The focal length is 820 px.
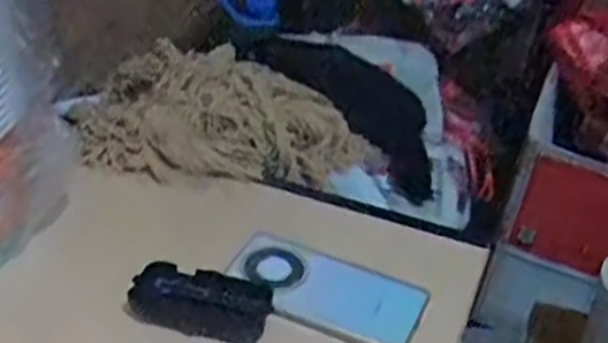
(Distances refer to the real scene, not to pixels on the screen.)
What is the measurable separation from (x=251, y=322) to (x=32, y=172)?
22.2 centimetres

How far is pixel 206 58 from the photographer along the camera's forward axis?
83.7cm

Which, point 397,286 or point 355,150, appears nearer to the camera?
point 397,286

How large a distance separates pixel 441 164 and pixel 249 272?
0.486 metres

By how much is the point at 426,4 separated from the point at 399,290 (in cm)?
74.2

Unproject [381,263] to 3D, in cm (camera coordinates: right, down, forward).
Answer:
(7.4, 8.7, 77.6)

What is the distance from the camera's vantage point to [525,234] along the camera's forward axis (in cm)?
126.9

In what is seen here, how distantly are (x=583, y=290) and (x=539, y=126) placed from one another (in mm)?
287

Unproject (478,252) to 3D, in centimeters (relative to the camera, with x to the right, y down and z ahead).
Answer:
(15.8, 7.3, 73.8)

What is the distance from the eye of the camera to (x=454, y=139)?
1.143m

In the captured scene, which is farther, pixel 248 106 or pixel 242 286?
pixel 248 106

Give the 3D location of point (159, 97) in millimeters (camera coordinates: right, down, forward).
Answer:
(-149, -76, 840)

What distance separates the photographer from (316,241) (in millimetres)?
780

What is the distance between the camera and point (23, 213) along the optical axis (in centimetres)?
68.9

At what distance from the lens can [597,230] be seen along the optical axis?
1371 millimetres

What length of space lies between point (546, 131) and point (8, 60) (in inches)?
32.52

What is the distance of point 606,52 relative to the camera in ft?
4.209

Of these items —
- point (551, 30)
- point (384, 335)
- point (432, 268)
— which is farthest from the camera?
point (551, 30)

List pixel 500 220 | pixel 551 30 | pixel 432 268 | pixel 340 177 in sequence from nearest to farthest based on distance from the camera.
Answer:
1. pixel 432 268
2. pixel 340 177
3. pixel 500 220
4. pixel 551 30

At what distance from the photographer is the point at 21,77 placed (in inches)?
23.38

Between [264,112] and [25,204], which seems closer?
[25,204]

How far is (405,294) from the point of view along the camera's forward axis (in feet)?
2.180

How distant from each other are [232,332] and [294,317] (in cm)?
5.0
